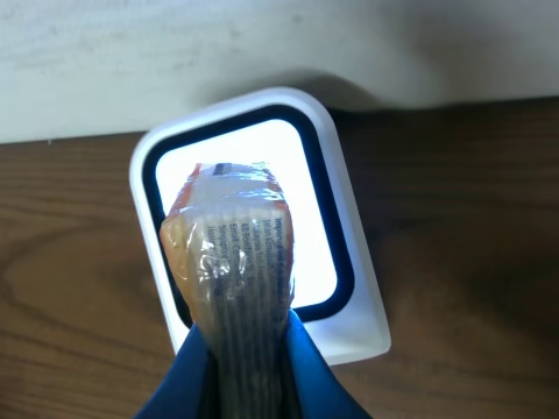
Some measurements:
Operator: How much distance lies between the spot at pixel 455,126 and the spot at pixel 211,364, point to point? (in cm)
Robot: around 21.1 cm
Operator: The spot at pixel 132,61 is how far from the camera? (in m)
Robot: around 0.188 m
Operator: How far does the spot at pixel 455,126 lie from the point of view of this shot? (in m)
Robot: around 0.228 m
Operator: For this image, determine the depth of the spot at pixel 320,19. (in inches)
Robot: around 6.4 in
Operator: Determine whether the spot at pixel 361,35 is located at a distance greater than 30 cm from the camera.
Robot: no
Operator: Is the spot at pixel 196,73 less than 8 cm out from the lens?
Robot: no
